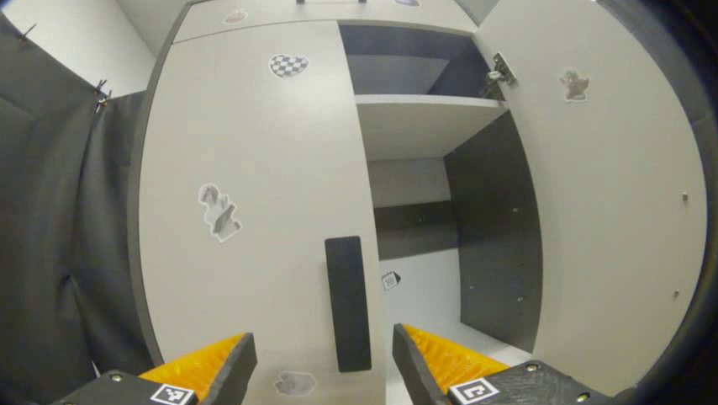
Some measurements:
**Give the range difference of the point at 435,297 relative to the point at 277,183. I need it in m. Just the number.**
0.261

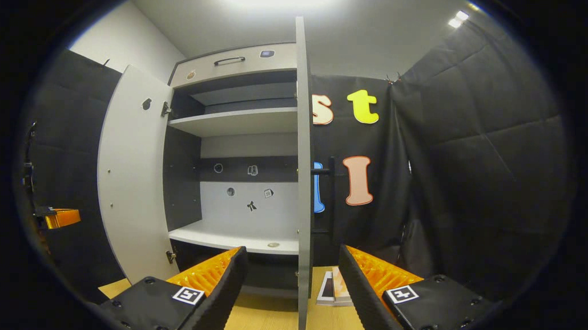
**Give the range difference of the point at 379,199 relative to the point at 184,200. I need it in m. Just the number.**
0.321

